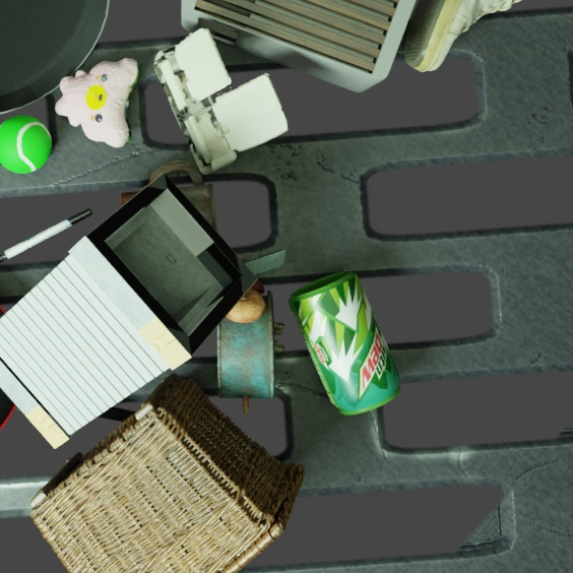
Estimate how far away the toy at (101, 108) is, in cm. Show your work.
Edge pixels: (119, 59), (119, 148)
Actual span ≈ 10.1 cm
Span in pixels = 148 − 59 = 89 px
Focal length ≈ 930 px
Distance from the camera = focal length × actual span ÷ span in pixels = 930 × 10.1 ÷ 89 = 105.5 cm
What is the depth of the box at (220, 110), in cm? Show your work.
Edge pixels: (192, 31), (246, 150)
Actual span ≈ 14.0 cm
Span in pixels = √((246 − 192)² + (150 − 31)²) = 131 px
Distance from the camera = focal length × actual span ÷ span in pixels = 930 × 14.0 ÷ 131 = 99.4 cm
